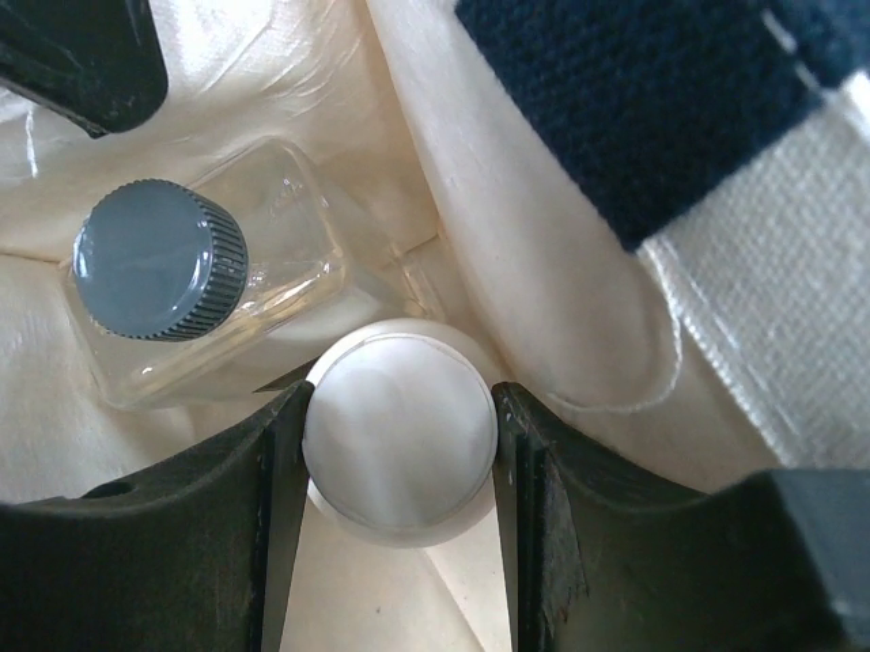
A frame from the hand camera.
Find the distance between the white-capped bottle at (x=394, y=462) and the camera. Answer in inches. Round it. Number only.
5

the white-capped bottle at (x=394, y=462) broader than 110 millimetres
no

